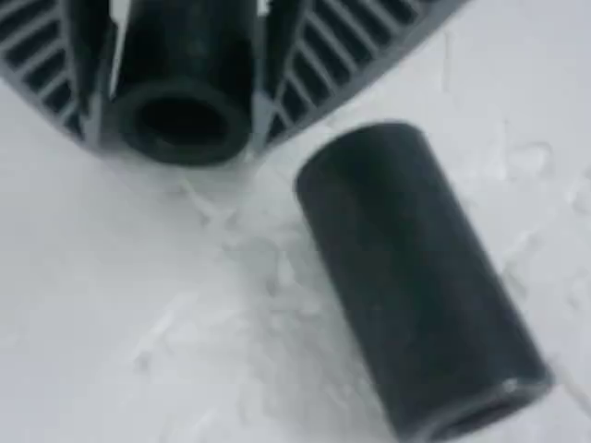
[request] Estimate how far from the lens point (130, 198) is. Measure in cm. A rough figure will do. Tell me briefly.
[reply] The camera is 12 cm from point (130, 198).
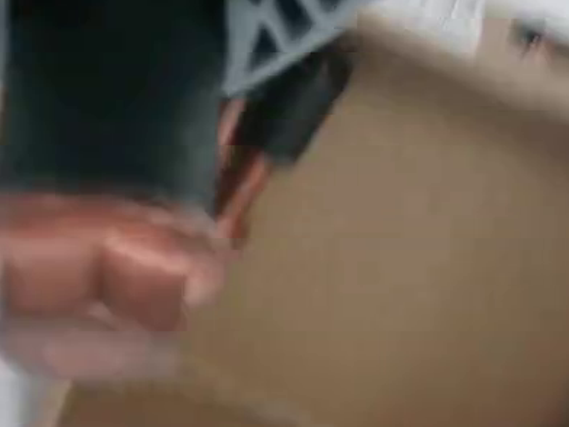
[request] Estimate how far from the lens the black sleeve located at (113, 2) is. Measure in cm. A rough figure will do. Tell me briefly.
[reply] The camera is 7 cm from the black sleeve located at (113, 2).
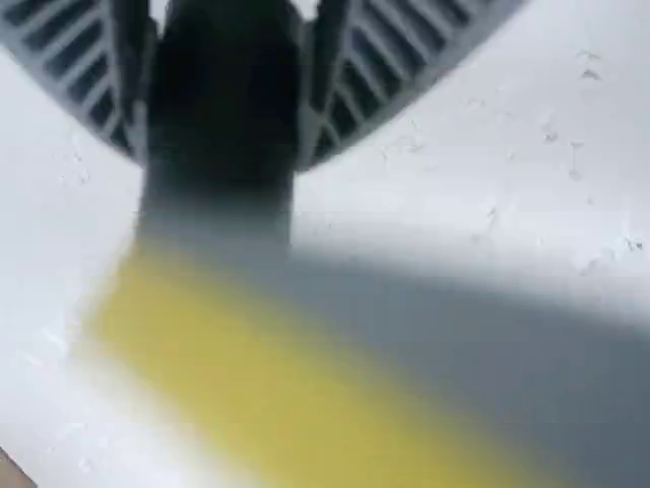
[request] Estimate how far from the lens point (351, 75) is. Measure in cm. A rough figure will do. Tell me briefly.
[reply] The camera is 10 cm from point (351, 75).
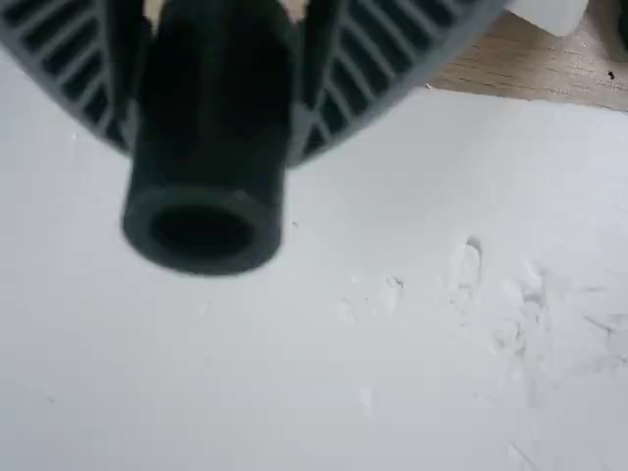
[request] Estimate how far from the lens point (473, 262) is. Measure in cm. A rough figure will do. Tell me briefly.
[reply] The camera is 25 cm from point (473, 262).
